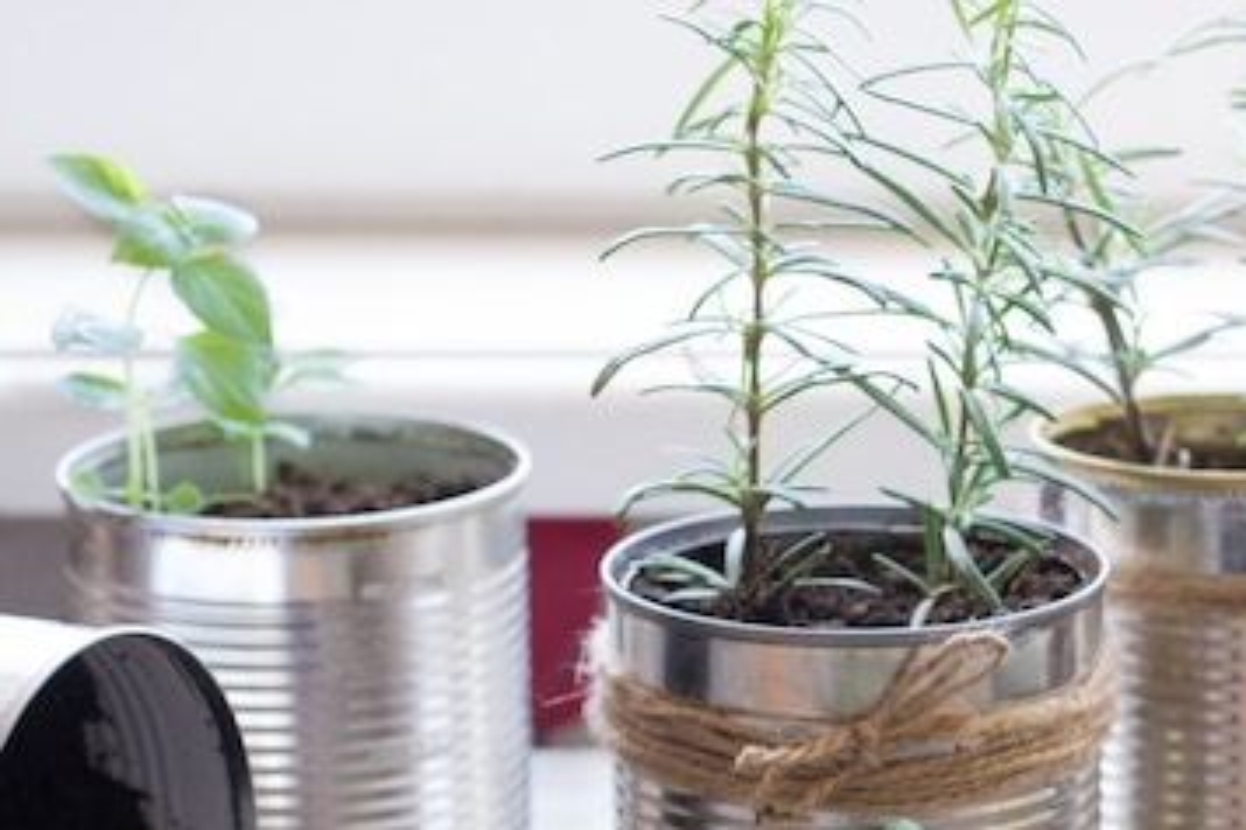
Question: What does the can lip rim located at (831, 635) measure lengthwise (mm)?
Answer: 102

